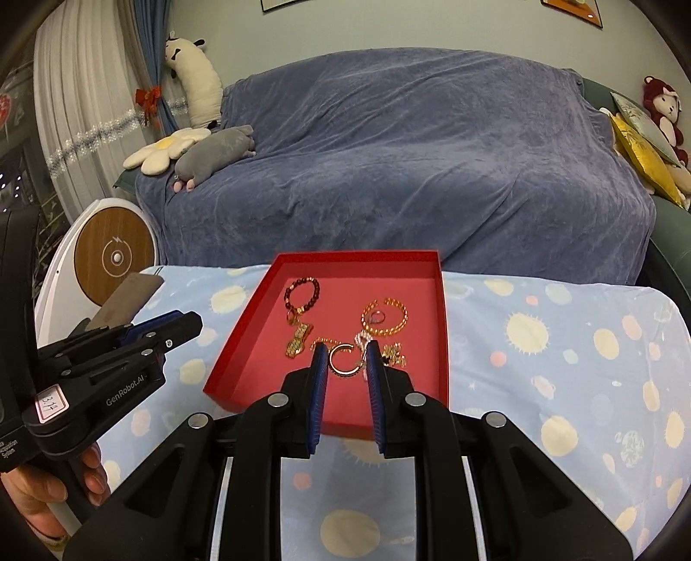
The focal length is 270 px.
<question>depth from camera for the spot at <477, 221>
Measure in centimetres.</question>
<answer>68.8 cm</answer>
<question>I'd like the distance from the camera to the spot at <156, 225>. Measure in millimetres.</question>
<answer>1014 mm</answer>
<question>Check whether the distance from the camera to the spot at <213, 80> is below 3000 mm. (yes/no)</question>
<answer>Yes</answer>
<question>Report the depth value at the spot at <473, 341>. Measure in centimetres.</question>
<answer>28.2 cm</answer>
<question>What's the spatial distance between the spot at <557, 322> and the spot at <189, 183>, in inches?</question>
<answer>50.9 in</answer>
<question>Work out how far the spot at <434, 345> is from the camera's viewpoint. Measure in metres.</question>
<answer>0.290 m</answer>
